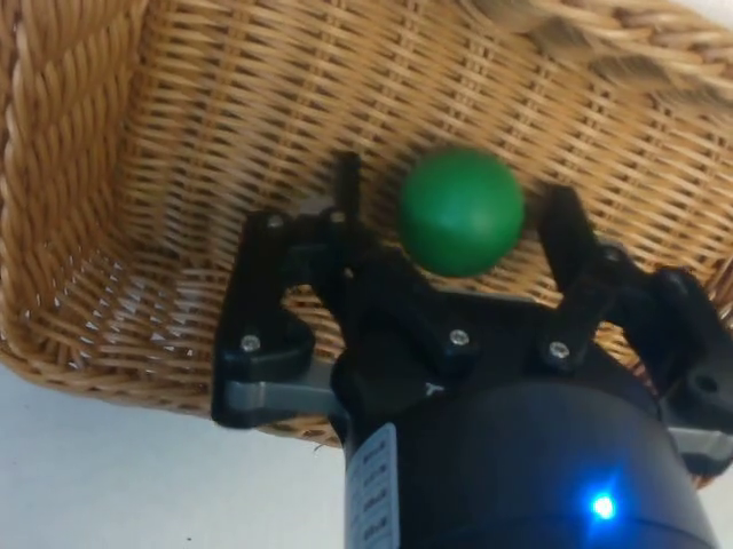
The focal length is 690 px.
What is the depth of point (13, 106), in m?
0.174
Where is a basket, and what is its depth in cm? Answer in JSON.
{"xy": [229, 103], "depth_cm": 23.3}
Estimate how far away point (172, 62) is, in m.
0.223
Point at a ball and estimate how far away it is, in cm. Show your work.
Pixel: (463, 212)
Opposite edges: (456, 276), (466, 148)
Span in the image = sqrt((466 - 456)^2 + (276 - 148)^2) = 128 px
Physical span: about 4.3 cm
Distance from the camera = focal length * physical span / span in the image = 690 * 4.3 / 128 = 23.2 cm
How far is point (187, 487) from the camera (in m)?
0.404
